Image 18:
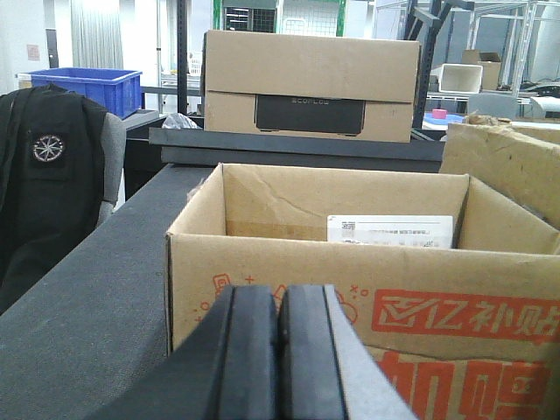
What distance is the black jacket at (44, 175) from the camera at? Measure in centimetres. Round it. about 106 cm
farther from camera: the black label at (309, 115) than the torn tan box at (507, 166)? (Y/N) Y
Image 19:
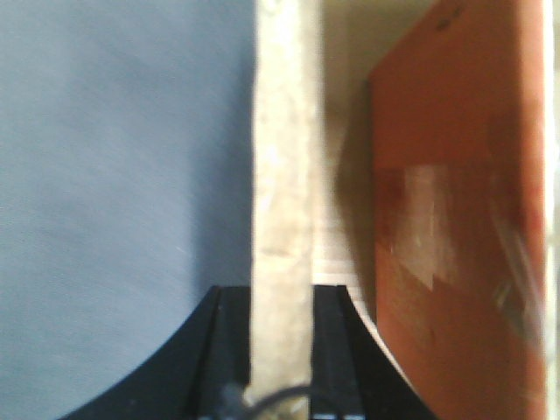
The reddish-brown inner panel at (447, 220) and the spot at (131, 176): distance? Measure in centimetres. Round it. about 19 cm
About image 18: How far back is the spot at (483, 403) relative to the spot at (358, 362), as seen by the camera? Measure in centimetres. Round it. about 16 cm
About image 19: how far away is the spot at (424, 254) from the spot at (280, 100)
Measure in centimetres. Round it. about 11 cm
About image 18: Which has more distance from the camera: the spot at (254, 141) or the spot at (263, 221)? the spot at (254, 141)
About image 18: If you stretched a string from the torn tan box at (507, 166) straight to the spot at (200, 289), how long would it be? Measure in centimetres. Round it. about 26 cm
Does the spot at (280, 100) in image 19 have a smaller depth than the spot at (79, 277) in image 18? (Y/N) Y
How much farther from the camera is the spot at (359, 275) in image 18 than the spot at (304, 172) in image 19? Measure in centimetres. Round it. 15 cm
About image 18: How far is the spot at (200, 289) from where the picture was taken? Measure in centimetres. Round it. about 23 cm
